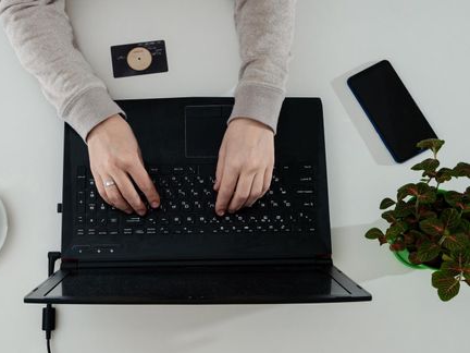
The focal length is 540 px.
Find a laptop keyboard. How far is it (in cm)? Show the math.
Position in the image: (200, 205)
Edges: (74, 209), (313, 201)
Apparent span = sqrt((313 - 74)^2 + (209 - 201)^2) = 239 px
Actual span: about 34.6 cm
Depth = focal length * actual span / apparent span = 540 * 34.6 / 239 = 78.2 cm
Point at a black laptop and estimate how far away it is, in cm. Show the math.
Position in the image: (192, 222)
Edges: (64, 232), (325, 206)
Apparent span = sqrt((325 - 64)^2 + (232 - 206)^2) = 262 px
Actual span: about 37.8 cm
Depth = focal length * actual span / apparent span = 540 * 37.8 / 262 = 77.9 cm
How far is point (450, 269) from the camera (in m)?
0.669
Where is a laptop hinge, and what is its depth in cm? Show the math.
Position in the image: (192, 263)
Edges: (61, 267), (331, 263)
Apparent span = sqrt((331 - 61)^2 + (267 - 263)^2) = 270 px
Actual span: about 39.0 cm
Depth = focal length * actual span / apparent span = 540 * 39.0 / 270 = 78.0 cm
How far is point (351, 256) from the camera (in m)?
0.816
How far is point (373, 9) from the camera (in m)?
0.864
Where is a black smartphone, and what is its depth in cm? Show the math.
Position in the image: (391, 110)
Edges: (366, 69), (417, 154)
Apparent span = sqrt((417 - 366)^2 + (154 - 69)^2) = 99 px
Actual span: about 15.3 cm
Depth = focal length * actual span / apparent span = 540 * 15.3 / 99 = 83.5 cm
